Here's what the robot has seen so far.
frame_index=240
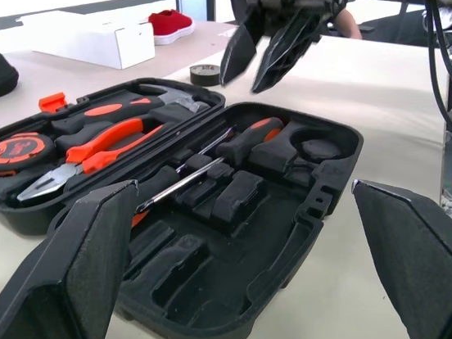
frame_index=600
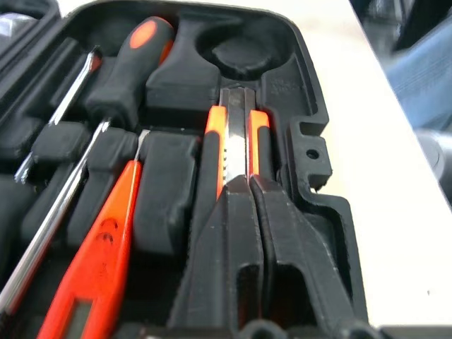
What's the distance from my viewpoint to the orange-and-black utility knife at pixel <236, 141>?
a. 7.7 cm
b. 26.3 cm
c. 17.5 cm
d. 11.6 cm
d
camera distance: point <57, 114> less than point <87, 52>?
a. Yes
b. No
a
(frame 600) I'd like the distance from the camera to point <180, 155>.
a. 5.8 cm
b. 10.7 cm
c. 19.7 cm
b
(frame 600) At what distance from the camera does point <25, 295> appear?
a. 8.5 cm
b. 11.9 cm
a
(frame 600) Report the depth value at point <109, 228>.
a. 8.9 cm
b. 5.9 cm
a
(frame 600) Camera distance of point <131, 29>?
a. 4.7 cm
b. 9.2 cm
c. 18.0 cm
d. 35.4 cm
c
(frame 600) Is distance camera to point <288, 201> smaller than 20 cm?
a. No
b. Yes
b
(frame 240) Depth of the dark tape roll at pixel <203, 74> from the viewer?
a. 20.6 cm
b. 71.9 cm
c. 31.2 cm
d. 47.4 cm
d
